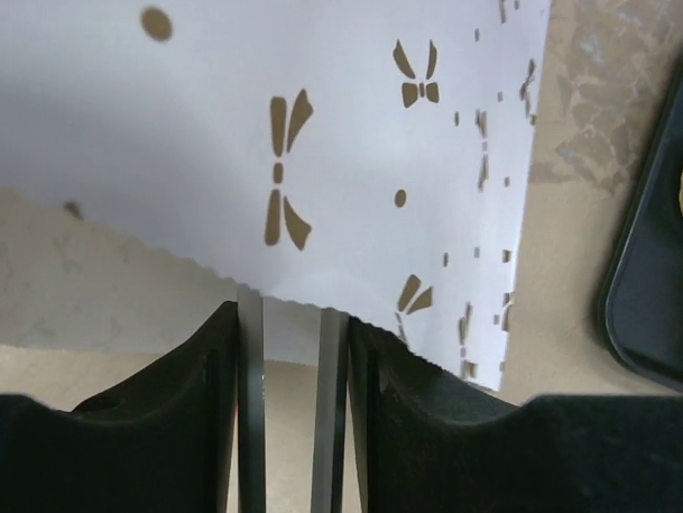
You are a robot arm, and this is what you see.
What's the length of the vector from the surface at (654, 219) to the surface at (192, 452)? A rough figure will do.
34 centimetres.
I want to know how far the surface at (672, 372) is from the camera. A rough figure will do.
32 centimetres.
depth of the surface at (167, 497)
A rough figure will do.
6 centimetres.
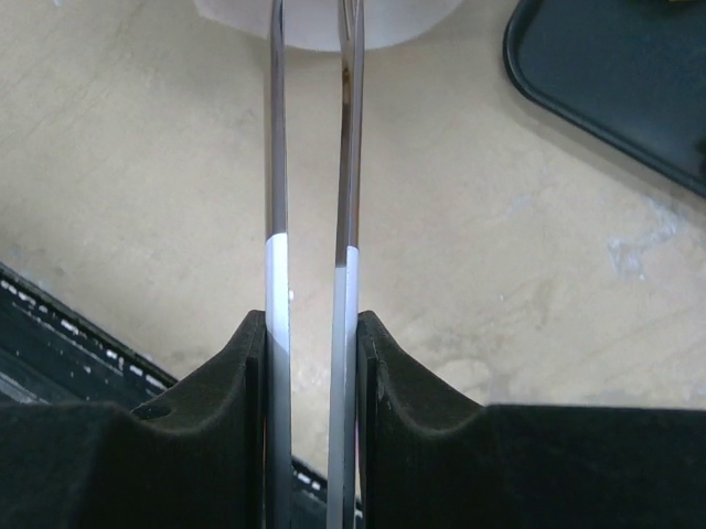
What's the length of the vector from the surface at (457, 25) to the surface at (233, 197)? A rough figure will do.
18 centimetres.
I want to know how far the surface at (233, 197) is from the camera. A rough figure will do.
32 centimetres.
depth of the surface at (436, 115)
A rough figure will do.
32 centimetres.
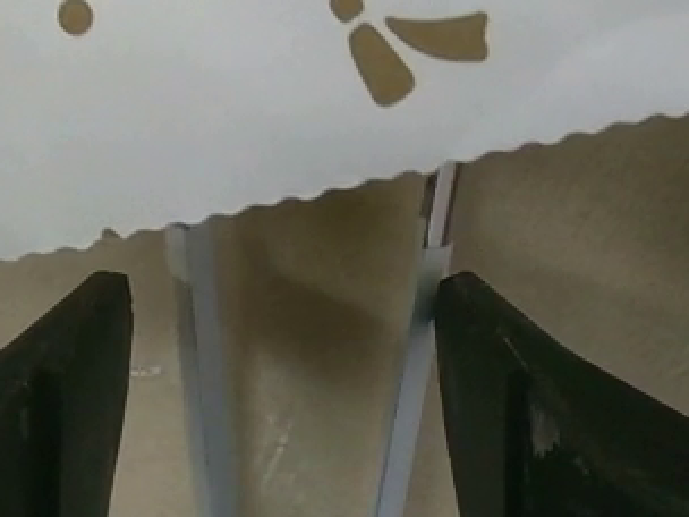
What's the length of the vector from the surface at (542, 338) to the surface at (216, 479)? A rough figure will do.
9 centimetres.
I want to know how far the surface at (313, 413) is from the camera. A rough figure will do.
19 centimetres.
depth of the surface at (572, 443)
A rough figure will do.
9 centimetres.
